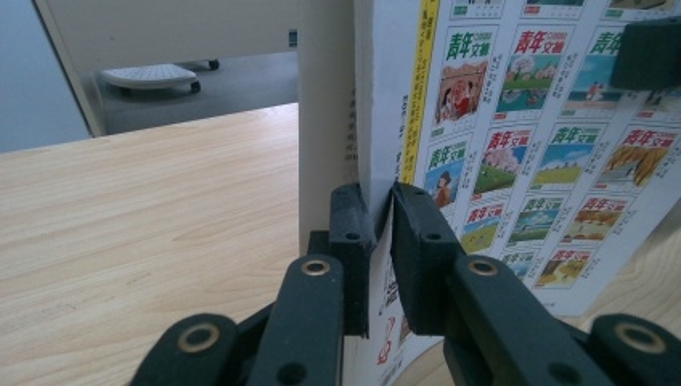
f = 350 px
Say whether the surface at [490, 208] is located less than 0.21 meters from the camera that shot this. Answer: yes
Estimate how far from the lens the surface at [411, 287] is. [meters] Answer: 0.076 meters
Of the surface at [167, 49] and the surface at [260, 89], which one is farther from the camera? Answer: the surface at [260, 89]
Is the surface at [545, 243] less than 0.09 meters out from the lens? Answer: no
